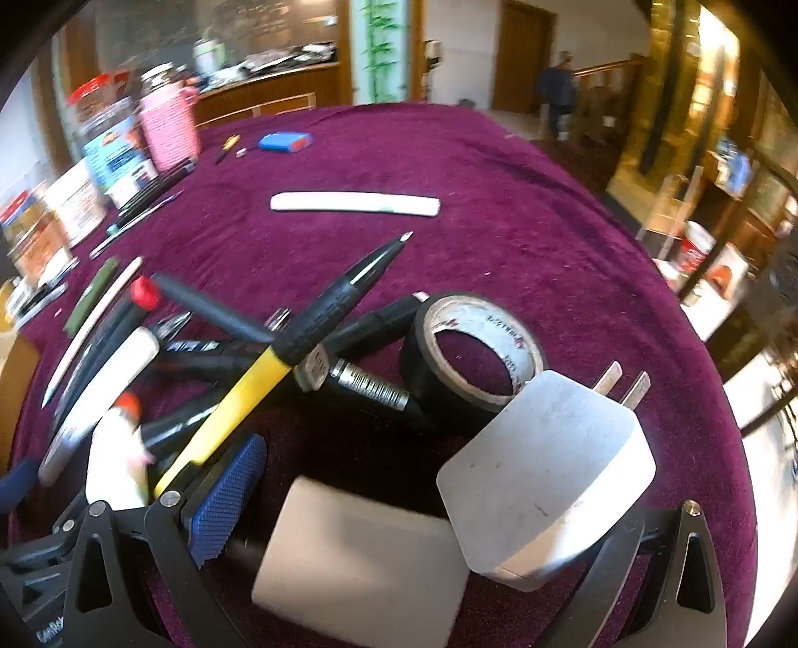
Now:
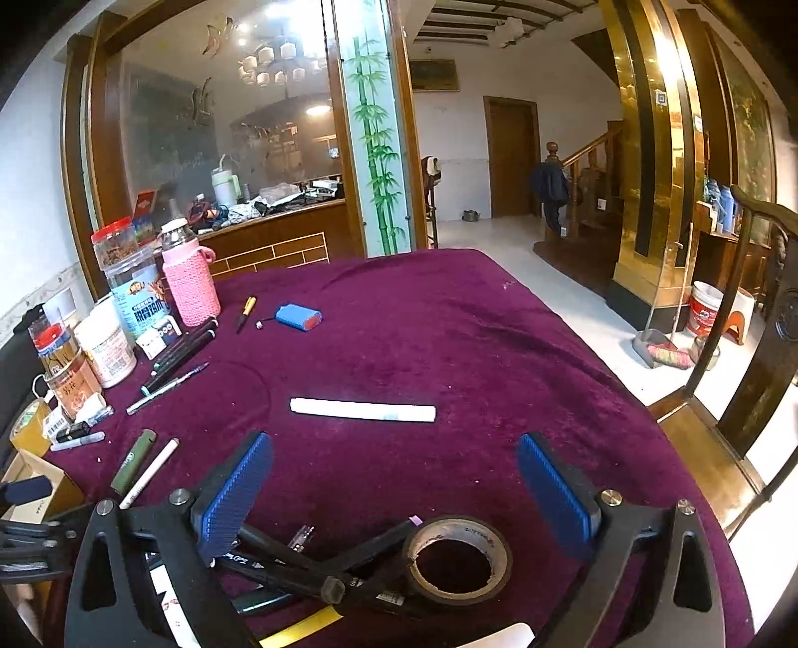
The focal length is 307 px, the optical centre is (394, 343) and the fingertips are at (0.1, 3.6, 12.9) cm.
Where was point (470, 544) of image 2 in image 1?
[487, 344]
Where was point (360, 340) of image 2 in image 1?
[354, 157]
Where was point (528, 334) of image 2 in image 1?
[536, 170]
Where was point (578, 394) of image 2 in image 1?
[590, 227]
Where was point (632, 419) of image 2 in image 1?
[645, 265]
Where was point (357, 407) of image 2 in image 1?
[349, 198]
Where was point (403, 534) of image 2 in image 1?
[409, 309]
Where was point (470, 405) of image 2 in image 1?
[476, 210]
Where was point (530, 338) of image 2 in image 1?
[537, 173]
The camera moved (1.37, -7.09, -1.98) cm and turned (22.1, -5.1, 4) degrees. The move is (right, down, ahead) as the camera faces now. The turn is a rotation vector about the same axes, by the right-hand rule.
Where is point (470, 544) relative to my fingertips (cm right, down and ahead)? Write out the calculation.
In image 1: (487, 344)
Lens distortion: too large to triangulate
Estimated depth ≈ 14.7 cm
Right of the camera ≈ 4.4 cm
Down from the camera ≈ 11.7 cm
From the fingertips = (right, down, depth) − fingertips = (4.4, 11.7, 14.7) − (0.1, 3.6, 12.9) = (4.3, 8.1, 1.8) cm
Between the fingers? no
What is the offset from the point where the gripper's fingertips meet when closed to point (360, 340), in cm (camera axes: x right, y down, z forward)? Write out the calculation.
In image 1: (354, 157)
Lens distortion: too large to triangulate
Estimated depth ≈ 35.3 cm
Right of the camera = (x − centre x) × depth / focal length = (360 − 394) × 35.3 / 307 = -3.9 cm
Down from the camera = (y − centre y) × depth / focal length = (340 − 343) × 35.3 / 307 = -0.3 cm
From the fingertips = (right, down, depth) − fingertips = (-3.9, -0.3, 35.3) − (0.1, 3.6, 12.9) = (-4.0, -3.9, 22.4) cm
Between the fingers? no
